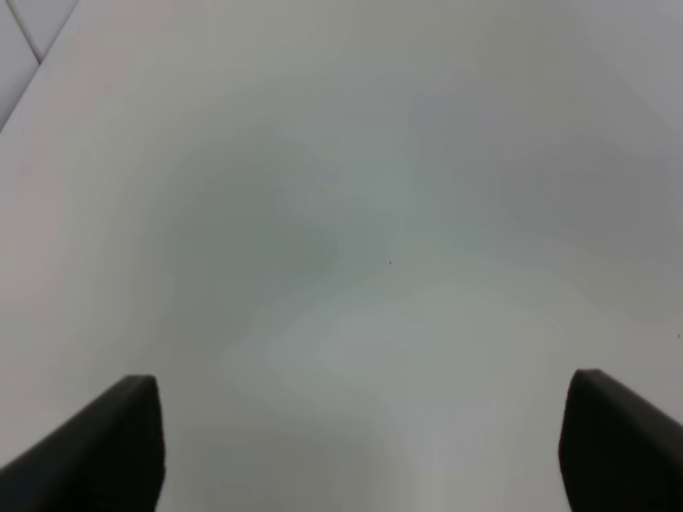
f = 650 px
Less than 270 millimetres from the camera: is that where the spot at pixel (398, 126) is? No
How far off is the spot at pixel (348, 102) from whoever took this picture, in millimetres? Roughly 507 millimetres from the viewpoint.
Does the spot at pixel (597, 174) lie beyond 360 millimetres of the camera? Yes
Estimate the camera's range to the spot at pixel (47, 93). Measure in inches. 20.7 inches or so.
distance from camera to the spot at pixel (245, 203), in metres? I'd estimate 0.448 metres.
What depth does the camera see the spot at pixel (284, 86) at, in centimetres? 52.1 centimetres.
